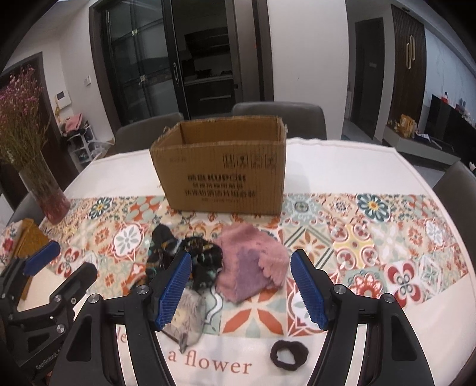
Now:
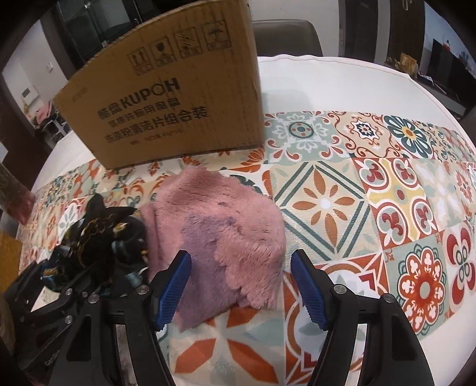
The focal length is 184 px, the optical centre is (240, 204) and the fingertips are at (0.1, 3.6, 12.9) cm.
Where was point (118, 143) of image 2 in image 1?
[192, 197]
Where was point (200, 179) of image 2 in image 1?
[248, 230]
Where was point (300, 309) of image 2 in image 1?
[294, 294]
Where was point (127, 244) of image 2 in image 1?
[213, 256]
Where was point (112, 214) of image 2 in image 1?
[200, 239]
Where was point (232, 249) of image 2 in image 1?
[267, 260]
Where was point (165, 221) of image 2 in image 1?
[227, 248]
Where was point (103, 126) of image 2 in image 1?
[187, 184]
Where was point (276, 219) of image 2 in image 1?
[285, 252]
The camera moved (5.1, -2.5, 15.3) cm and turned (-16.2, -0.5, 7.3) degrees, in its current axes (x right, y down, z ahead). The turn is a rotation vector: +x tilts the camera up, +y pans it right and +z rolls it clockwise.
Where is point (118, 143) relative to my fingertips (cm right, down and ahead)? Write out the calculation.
In image 1: (192, 197)
Lens distortion: too large to triangulate
Estimated depth ≈ 17.6 cm
Right of the camera ≈ -14.8 cm
Down from the camera ≈ -7.4 cm
Offset = (right, down, depth) - fingertips = (-14.8, -7.4, 17.6) - (0.1, 3.6, 12.9) = (-14.9, -11.0, 4.7) cm
Between the fingers? no
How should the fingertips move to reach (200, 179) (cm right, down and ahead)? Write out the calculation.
In image 1: (248, 230)
Lens distortion: small
Without the rotation = (248, 230) rotated by (16.2, 0.5, -7.3) degrees = (250, 176)
Parallax in x = 250 - 200 = 50 px
Pixels from centre = 250 - 240 = 10 px
Depth = (focal length × move right - pixels from centre × move ahead) / parallax = (184 × 5.1 - 10 × 15.3) / 50 = (938.4 - 153) / 50 = 785.4 / 50 = 15.7 cm
Right of the camera = (x - centre x) × depth / focal length = (200 - 240) × 15.7 / 184 = -3.4 cm
Down from the camera = (y - centre y) × depth / focal length = (179 - 204) × 15.7 / 184 = -2.1 cm
Offset = (right, down, depth) - fingertips = (-3.4, -2.1, 15.7) - (0.1, 3.6, 12.9) = (-3.5, -5.7, 2.8) cm
Between the fingers? no
